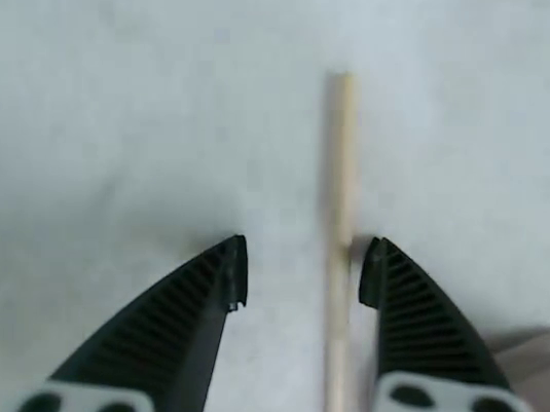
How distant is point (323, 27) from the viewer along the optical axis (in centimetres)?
11.3

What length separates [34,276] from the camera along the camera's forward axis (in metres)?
0.118

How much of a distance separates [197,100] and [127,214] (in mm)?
34

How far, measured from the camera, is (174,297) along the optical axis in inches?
4.13

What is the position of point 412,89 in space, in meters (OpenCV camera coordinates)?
(0.035, -0.030, 0.118)

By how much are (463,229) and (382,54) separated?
5.2cm

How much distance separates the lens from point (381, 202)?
0.404 feet

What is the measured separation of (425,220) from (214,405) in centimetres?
7.7

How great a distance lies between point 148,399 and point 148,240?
47 millimetres

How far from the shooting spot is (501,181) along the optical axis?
0.411 ft

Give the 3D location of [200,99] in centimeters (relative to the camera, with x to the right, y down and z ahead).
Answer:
(-1.8, -2.6, 11.3)

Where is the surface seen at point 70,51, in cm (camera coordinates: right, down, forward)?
(-4.8, -3.6, 10.8)

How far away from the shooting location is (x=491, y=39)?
0.117 metres

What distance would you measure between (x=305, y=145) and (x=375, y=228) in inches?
1.17

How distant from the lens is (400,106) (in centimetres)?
11.8

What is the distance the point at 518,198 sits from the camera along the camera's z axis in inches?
5.00

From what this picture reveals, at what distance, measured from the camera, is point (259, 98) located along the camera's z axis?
0.375 ft

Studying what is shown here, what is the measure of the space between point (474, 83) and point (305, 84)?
1.72 inches
